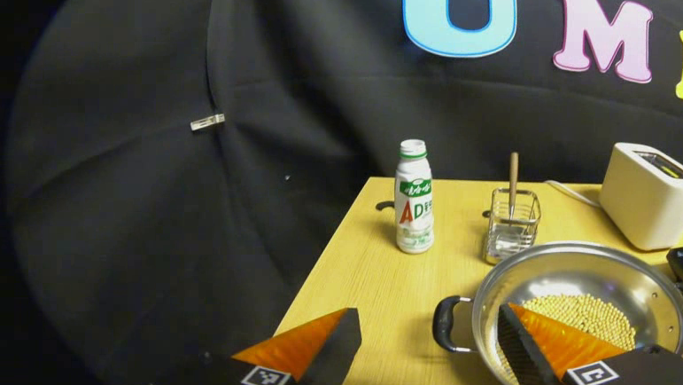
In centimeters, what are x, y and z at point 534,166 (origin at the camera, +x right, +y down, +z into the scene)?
(54.2, -8.4, 68.2)

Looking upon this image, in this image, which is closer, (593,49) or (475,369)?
(475,369)

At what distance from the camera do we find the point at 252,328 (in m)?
0.721

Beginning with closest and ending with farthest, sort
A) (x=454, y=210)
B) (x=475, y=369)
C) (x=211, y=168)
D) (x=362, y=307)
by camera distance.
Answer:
1. (x=475, y=369)
2. (x=362, y=307)
3. (x=454, y=210)
4. (x=211, y=168)

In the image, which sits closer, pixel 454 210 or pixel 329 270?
pixel 329 270

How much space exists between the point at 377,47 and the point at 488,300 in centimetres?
63.9

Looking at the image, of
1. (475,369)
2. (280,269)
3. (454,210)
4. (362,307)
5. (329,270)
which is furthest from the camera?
(280,269)

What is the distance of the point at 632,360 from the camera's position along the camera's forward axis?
0.123 ft

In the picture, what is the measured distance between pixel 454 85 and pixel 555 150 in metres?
0.370

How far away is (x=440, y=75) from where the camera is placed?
2.036 feet

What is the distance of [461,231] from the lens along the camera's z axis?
481 mm

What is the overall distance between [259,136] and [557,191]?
780 mm

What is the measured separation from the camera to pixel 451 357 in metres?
0.258

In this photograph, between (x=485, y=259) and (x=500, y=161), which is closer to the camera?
(x=485, y=259)

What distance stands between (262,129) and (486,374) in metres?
0.741

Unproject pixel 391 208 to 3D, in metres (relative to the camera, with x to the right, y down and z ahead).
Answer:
(0.100, 0.036, 0.581)

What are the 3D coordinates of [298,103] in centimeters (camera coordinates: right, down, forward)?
(-12.5, -25.4, 71.2)

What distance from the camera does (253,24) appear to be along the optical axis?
2.048 feet

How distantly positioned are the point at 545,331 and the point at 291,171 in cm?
74.7

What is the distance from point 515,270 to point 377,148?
52.1cm

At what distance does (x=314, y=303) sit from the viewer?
365 mm

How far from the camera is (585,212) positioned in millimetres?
450

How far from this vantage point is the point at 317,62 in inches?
25.59
